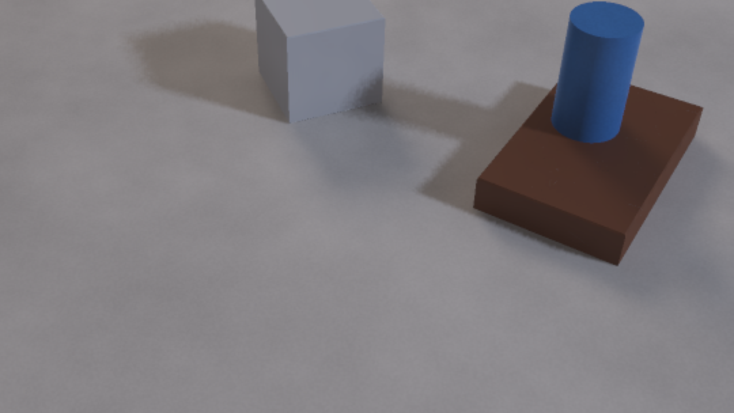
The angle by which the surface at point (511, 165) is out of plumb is 90 degrees.
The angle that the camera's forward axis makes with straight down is 48 degrees.
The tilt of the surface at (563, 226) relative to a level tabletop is 90 degrees.
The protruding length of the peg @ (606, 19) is 3.7 cm.
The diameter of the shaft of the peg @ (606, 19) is 2.1 cm.
